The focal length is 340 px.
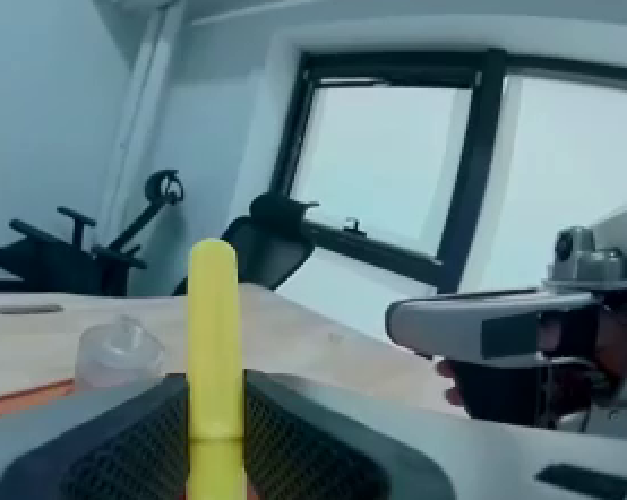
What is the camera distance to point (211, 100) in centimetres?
159.5

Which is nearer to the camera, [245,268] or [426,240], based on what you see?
[245,268]

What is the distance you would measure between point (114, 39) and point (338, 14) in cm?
141.7

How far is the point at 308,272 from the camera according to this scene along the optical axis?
5.488 ft

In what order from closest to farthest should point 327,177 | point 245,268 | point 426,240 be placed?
point 245,268 < point 426,240 < point 327,177

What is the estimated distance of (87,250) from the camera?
1734mm

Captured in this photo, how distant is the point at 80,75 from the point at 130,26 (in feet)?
1.657

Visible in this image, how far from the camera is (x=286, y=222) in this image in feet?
4.339

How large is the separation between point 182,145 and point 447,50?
53.51 inches

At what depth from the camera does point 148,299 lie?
662 mm

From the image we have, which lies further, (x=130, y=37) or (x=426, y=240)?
(x=130, y=37)

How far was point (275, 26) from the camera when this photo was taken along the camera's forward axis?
1434 millimetres

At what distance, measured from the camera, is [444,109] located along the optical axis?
4.651ft

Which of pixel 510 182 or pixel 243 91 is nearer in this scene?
pixel 510 182

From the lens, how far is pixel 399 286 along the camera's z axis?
1.489 m

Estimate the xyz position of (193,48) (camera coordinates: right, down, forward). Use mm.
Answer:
(-636, -1168, 1682)

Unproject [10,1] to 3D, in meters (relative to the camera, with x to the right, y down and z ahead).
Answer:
(-1.484, -1.303, 1.020)

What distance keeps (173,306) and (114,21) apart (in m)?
2.006

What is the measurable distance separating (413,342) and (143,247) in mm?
1889

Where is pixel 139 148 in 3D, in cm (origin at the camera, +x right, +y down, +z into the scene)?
(-90.3, -54.0, 159.3)

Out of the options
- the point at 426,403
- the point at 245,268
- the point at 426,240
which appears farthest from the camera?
the point at 426,240

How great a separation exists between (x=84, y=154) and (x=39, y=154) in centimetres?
29.6

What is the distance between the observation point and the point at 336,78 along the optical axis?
1605 mm
